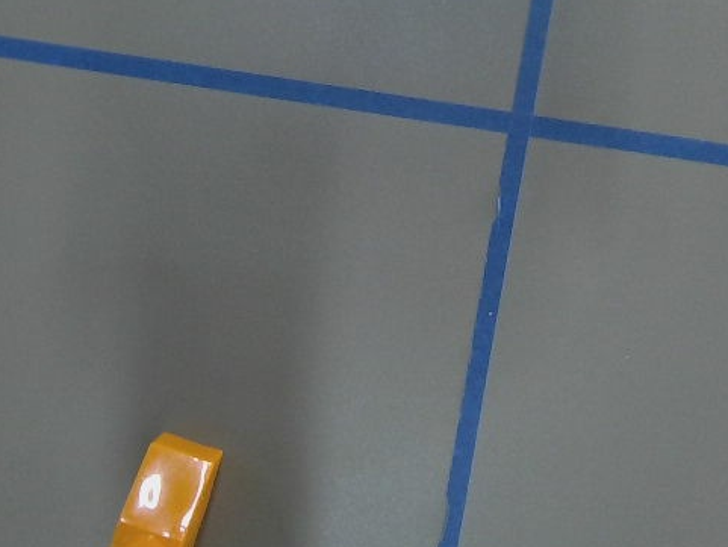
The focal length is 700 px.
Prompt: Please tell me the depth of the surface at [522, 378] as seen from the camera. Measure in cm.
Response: about 33.2 centimeters

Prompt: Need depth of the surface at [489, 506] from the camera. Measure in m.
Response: about 0.335 meters

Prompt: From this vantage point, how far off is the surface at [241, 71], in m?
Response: about 0.330 meters

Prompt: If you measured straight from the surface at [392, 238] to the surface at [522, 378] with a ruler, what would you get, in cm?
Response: about 9.1 centimeters

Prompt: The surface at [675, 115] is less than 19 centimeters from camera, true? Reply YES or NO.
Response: NO

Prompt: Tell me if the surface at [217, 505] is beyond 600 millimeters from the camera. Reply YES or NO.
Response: NO

